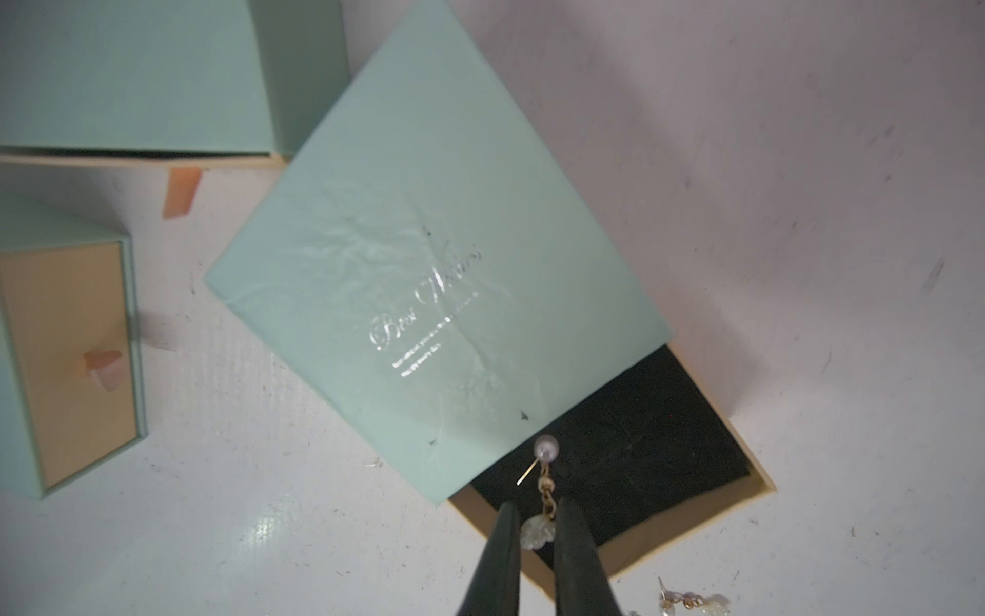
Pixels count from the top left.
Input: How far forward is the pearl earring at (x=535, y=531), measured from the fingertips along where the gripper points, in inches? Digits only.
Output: 0.6
